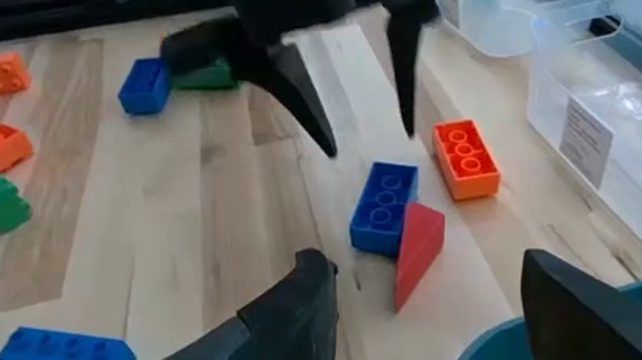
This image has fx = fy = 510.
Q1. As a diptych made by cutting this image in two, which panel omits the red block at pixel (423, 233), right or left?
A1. left

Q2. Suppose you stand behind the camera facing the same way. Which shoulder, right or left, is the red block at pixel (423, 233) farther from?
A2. left

